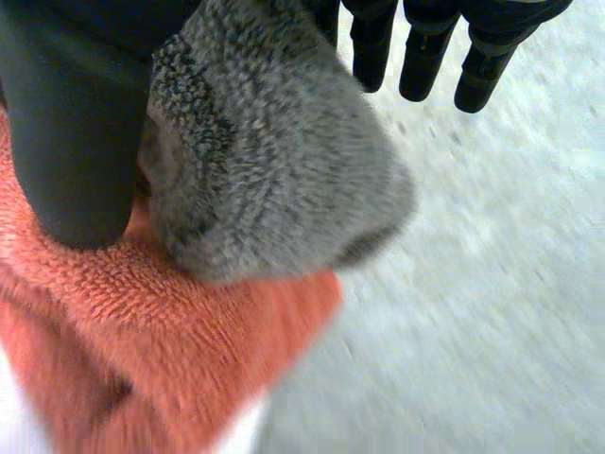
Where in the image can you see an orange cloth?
[143, 351]

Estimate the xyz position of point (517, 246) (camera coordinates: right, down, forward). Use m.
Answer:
(0.307, 0.032, 0.520)

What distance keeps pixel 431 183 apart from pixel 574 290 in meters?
0.252

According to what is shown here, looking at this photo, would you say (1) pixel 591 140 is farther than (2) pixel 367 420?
No

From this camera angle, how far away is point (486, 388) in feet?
1.816

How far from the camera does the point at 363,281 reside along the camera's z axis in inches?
21.66

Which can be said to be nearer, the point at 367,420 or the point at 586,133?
the point at 586,133

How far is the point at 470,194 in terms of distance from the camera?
51.7cm

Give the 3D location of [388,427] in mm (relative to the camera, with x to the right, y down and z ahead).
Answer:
(139, 318, 579)

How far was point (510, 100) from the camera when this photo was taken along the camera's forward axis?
1.624 ft

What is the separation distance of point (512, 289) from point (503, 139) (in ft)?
0.698

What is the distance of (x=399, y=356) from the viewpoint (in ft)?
1.839

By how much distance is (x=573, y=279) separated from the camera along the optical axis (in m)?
0.518

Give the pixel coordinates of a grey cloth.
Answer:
[275, 161]

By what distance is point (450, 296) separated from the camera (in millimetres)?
540

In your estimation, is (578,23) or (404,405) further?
(404,405)

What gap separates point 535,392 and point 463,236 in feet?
0.857

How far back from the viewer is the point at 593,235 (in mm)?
507

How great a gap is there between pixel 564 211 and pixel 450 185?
0.158 m
